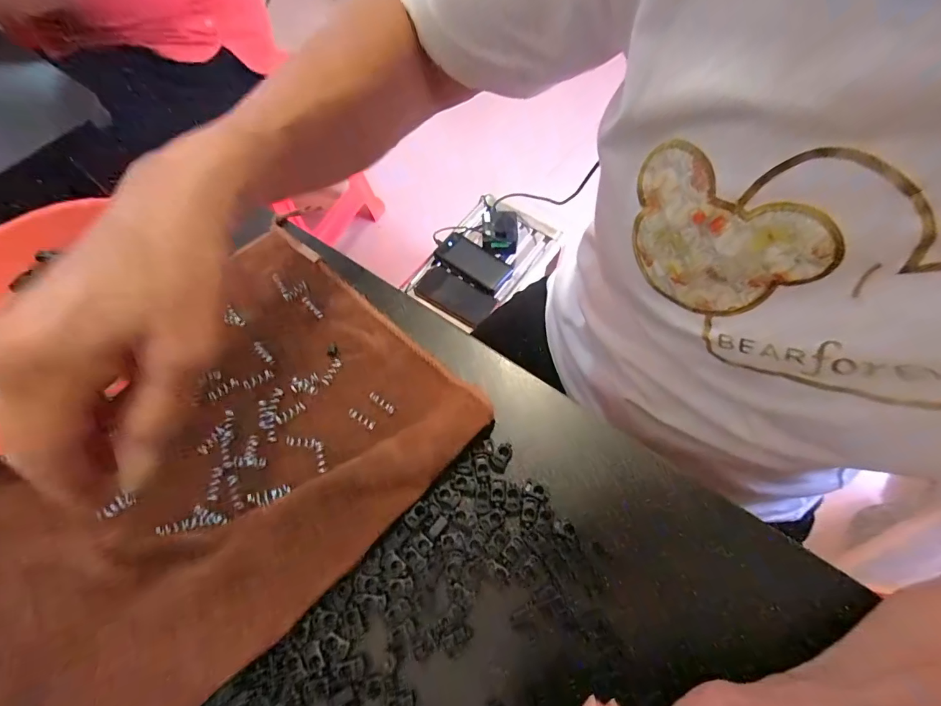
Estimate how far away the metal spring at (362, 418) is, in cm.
26.0
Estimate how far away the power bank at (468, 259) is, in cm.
83.6
